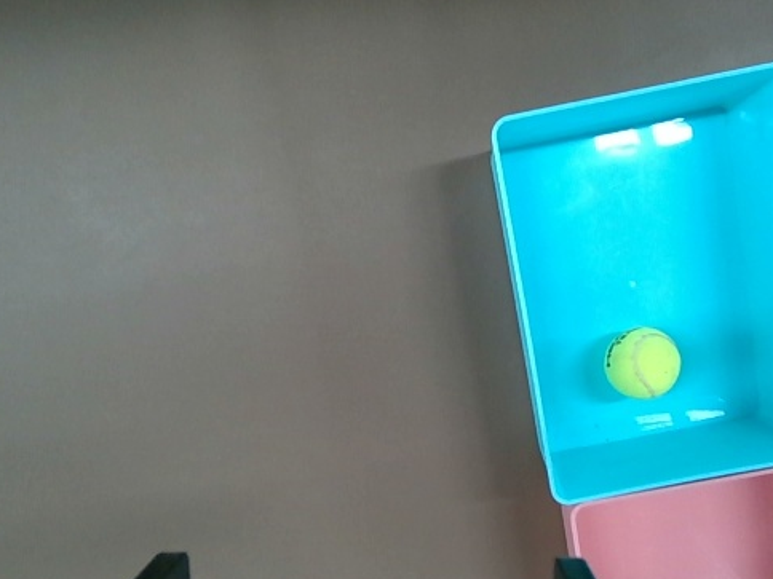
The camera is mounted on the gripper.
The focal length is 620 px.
(1) is a 3 cm opening between the fingers wide enough for the tennis ball @ x=642, y=361?
Solution: No
(2) Which way in the image, up or down, should the robot move the tennis ball @ x=642, y=361 to put it at the blue bin @ x=669, y=232?
Solution: Up
(3) With the gripper camera fixed, should the tennis ball @ x=642, y=361 be shifted right or left to centre it horizontally?
Solution: Left
